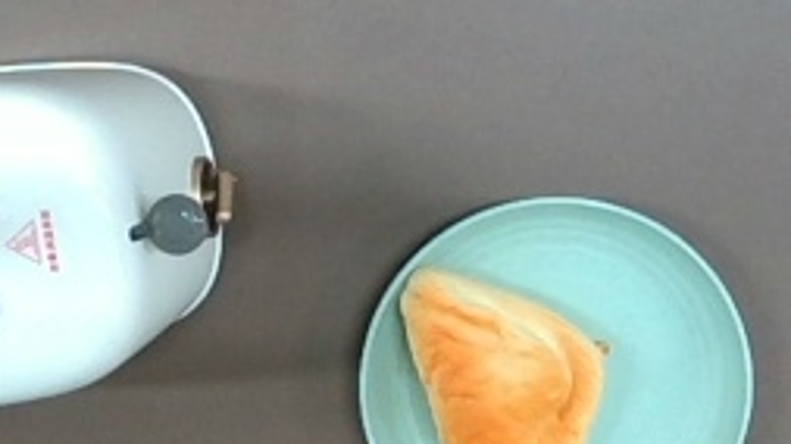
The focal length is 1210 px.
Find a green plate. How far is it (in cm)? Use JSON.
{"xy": [595, 264], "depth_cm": 61.0}
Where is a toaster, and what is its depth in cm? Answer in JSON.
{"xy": [20, 295], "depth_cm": 46.2}
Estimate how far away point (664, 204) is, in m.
0.612
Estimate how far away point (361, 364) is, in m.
0.627
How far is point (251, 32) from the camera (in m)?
0.603
